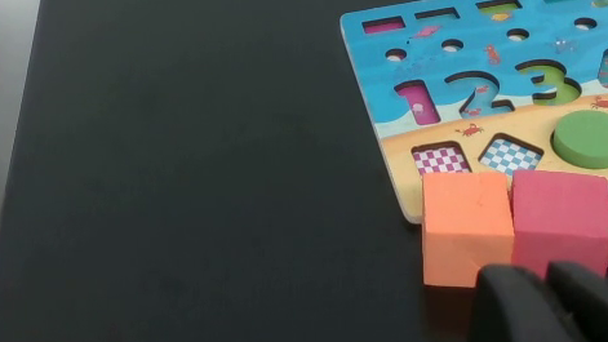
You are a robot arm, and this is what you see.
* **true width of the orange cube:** 35mm
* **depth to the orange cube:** 320mm
